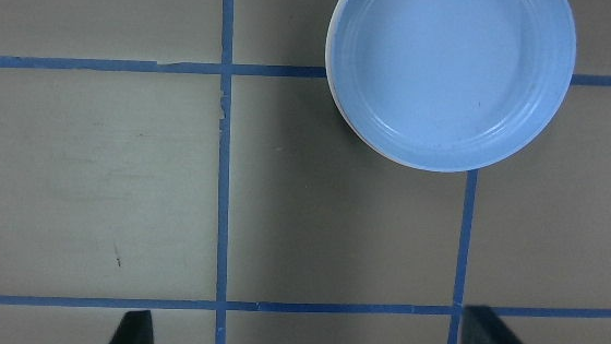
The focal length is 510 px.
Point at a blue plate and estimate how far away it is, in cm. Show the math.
Location: (450, 54)
Endpoints: (326, 50), (574, 50)
Apparent size = 574 - 326 = 248 px
Real size ≈ 21.0 cm
Distance from the camera = focal length × real size / apparent size = 510 × 21.0 / 248 = 43.2 cm
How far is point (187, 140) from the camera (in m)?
0.480
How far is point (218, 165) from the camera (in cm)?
48.6
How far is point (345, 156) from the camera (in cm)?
48.7
